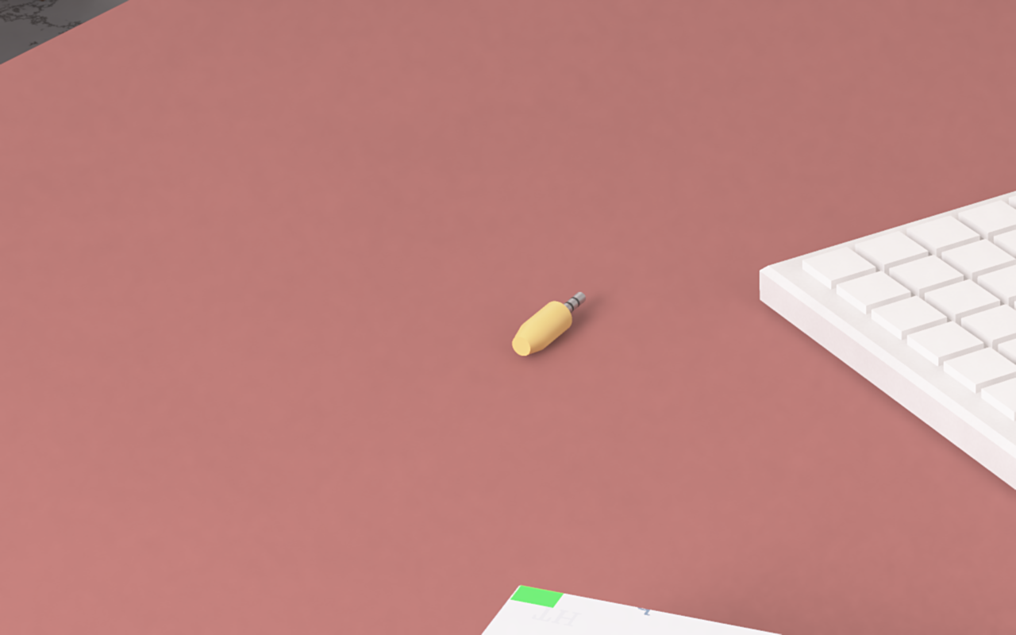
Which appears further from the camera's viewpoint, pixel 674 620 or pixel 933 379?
pixel 933 379

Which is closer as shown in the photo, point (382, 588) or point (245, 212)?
point (382, 588)

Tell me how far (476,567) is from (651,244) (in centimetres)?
19.7

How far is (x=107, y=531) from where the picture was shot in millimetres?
1114

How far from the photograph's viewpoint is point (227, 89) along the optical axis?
4.498 ft

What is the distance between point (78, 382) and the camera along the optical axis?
119.1cm

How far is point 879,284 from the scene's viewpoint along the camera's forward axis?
1.19 meters

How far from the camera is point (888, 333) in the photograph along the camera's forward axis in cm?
116.6

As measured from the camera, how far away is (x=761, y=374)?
117.7cm

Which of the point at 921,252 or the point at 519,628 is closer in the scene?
the point at 519,628

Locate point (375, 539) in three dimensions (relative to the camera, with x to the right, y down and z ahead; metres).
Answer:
(-0.037, 0.062, 1.104)

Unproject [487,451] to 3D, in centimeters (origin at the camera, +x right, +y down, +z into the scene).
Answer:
(-0.6, 3.9, 114.4)

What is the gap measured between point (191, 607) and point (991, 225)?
29.4cm

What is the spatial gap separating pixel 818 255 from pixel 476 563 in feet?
0.58

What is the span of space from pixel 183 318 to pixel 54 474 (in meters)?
0.10

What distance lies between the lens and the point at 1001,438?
1.11 m

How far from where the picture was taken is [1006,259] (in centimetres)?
119.8
